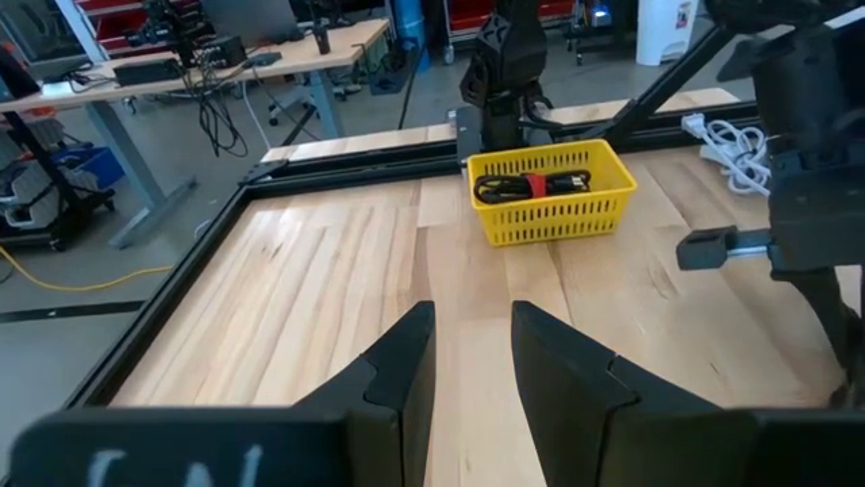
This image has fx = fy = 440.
How about the basket, does it exceed 4 in across?
Answer: yes
Tell me the distance between the camera and the basket. A rough figure will do.
Answer: 16 in
